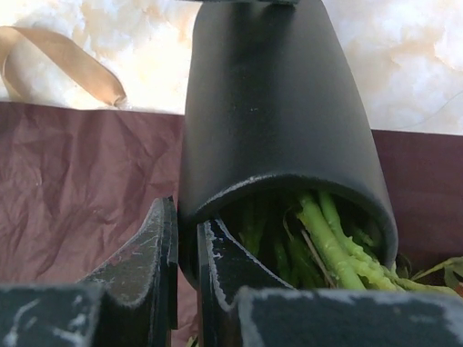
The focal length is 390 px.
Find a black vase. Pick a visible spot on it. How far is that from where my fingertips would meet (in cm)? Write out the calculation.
Where the fingertips would meet: at (188, 207), depth ≈ 14.9 cm
Black vase: at (279, 134), depth ≈ 11.5 cm
Forward = object depth - fingertip depth = 11.5 - 14.9 = -3.4 cm
Right of the fingertips ≈ 2.8 cm
Down from the fingertips ≈ -2.6 cm
Straight-line distance = √(forward² + right² + down²) = √((-3.4)² + 2.8² + (-2.6)²) = 5.1 cm
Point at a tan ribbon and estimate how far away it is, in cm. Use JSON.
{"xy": [78, 64], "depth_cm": 35.2}
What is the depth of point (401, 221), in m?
0.294
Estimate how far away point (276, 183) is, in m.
0.107
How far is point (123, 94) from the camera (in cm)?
34.2
